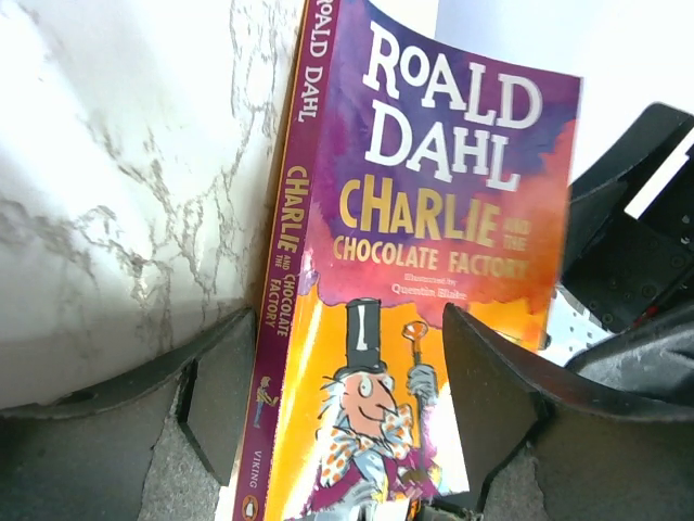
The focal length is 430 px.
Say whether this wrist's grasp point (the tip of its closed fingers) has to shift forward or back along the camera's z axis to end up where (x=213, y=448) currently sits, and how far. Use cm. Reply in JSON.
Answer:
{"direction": "back", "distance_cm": 4.8}

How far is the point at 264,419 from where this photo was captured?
146 millimetres

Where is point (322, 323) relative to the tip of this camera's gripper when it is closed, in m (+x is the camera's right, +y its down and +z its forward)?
(-0.010, 0.004, 0.006)

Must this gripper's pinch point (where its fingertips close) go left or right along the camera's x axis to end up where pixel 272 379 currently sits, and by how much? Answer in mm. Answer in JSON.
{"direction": "left", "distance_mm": 26}

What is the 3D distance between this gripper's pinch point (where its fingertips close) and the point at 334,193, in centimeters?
4.3

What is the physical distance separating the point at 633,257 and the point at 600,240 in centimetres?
1.9

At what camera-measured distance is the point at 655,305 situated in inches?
7.91

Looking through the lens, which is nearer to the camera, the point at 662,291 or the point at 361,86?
the point at 361,86

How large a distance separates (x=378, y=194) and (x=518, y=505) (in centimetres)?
11.2

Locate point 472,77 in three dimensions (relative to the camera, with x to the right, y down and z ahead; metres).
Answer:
(0.050, -0.078, 0.178)

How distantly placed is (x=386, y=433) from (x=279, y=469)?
46 mm

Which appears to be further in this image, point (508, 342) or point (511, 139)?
point (511, 139)

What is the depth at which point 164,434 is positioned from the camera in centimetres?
7.7

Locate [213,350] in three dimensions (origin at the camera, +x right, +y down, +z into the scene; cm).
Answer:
(-3.4, 2.1, 10.2)

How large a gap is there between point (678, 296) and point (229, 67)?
217 mm

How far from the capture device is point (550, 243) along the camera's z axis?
0.19 m

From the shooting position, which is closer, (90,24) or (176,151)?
(90,24)

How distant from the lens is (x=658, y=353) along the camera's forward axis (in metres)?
0.14

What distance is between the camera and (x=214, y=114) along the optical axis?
108 millimetres

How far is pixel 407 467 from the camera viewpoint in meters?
0.17

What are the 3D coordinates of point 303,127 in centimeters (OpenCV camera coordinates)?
(-1.7, -4.6, 14.6)

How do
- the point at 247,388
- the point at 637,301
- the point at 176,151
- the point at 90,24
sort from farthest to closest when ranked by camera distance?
the point at 637,301
the point at 247,388
the point at 176,151
the point at 90,24

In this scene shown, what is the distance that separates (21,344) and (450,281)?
0.479ft

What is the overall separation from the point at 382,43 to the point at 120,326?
131 mm

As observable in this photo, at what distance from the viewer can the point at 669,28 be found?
0.45 metres

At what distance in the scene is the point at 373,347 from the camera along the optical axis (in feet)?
0.55

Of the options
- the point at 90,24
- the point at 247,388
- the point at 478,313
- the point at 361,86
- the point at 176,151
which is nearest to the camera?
the point at 90,24
